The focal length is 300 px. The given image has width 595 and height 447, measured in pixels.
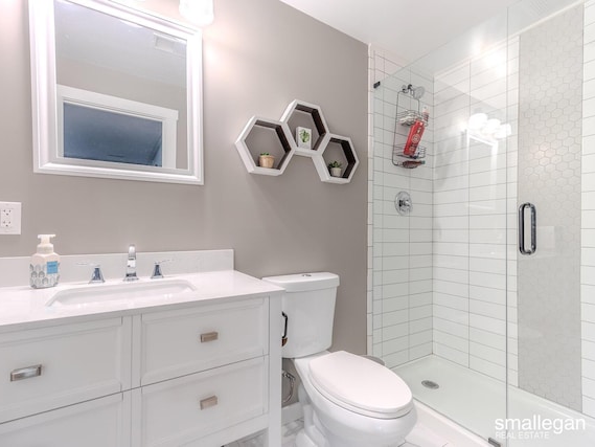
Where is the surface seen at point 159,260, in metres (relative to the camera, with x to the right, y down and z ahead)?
(-0.59, 0.16, 1.27)

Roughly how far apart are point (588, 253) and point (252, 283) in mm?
1791

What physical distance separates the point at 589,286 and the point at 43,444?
2.36m

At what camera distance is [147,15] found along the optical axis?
4.20 ft

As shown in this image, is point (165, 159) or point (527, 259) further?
point (527, 259)

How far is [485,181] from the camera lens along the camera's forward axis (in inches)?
79.6

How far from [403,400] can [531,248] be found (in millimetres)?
1254

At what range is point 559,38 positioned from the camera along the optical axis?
66.0 inches

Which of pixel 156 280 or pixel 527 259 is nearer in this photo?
pixel 156 280

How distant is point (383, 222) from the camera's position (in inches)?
81.1

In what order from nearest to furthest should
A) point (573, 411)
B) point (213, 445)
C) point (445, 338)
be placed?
point (213, 445) < point (573, 411) < point (445, 338)

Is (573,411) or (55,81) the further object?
(573,411)

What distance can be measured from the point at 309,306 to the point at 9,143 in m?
1.34

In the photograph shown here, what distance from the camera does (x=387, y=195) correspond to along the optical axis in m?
2.08

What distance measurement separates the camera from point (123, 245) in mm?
1218

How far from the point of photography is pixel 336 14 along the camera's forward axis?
1712 mm

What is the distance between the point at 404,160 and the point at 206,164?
4.55 feet

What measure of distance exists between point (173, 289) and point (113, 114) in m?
0.75

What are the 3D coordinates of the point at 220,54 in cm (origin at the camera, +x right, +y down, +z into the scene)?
(-37, -81, 144)

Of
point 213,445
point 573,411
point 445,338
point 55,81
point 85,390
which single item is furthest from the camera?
point 445,338

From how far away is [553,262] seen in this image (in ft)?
5.57

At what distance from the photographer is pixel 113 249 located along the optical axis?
120 centimetres

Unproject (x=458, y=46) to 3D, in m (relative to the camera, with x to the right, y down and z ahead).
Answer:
(1.04, -1.14, 1.94)
